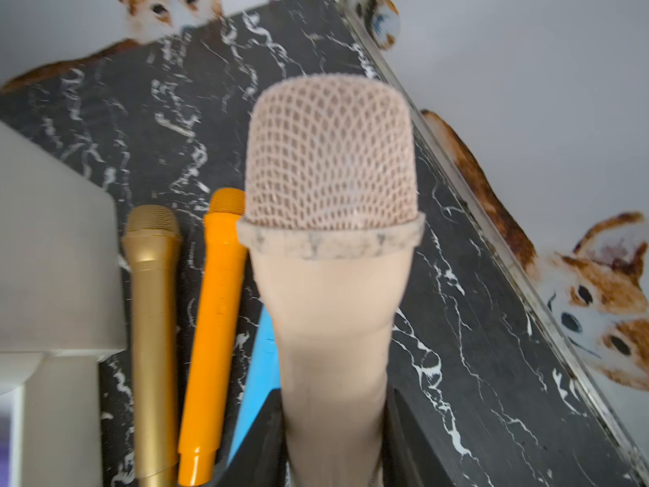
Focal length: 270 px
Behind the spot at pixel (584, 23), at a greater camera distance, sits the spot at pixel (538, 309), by 7.9 cm.
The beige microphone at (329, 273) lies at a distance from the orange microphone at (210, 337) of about 21.6 cm.
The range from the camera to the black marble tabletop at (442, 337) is 25.5 cm.
